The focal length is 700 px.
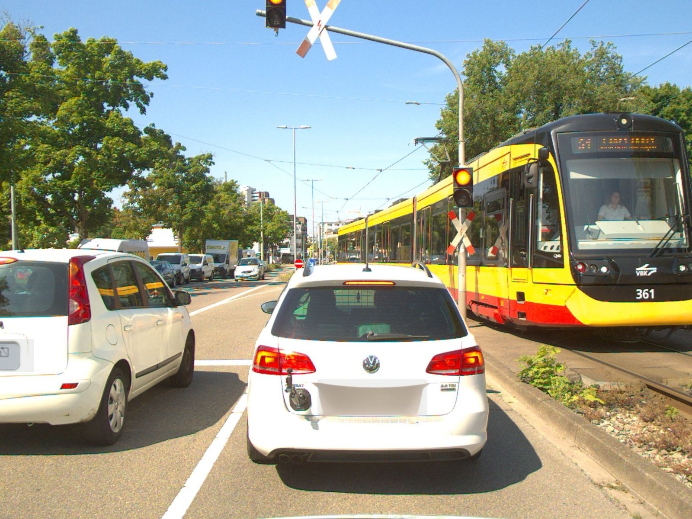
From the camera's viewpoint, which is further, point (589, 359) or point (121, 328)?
point (589, 359)

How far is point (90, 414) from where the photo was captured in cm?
530

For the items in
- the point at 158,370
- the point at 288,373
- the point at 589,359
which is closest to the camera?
the point at 288,373

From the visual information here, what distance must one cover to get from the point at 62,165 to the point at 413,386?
33.6 metres

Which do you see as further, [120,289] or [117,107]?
[117,107]

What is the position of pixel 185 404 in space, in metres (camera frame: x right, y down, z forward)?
(-1.67, 1.44, 7.33)

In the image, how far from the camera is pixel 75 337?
5344 millimetres

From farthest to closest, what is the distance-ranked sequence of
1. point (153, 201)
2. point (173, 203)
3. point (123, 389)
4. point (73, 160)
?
1. point (173, 203)
2. point (153, 201)
3. point (73, 160)
4. point (123, 389)

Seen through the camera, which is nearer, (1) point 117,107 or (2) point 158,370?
(2) point 158,370

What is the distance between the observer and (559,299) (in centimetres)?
1043

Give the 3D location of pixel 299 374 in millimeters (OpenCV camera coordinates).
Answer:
(-305, 718, 4569)

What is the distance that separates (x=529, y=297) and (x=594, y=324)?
3.56ft

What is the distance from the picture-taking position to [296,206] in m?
49.0

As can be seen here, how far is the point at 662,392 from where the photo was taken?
7.51m

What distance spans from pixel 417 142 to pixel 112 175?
17.4 metres

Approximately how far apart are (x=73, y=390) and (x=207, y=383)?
3275mm

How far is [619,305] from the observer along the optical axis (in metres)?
10.9

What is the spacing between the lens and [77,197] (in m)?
40.6

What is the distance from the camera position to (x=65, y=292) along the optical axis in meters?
5.43

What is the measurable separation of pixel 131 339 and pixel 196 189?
50285 mm

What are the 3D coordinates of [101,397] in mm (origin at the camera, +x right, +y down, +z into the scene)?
(-1854, 998, 5329)

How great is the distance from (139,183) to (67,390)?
120 feet

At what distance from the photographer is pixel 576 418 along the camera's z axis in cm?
618
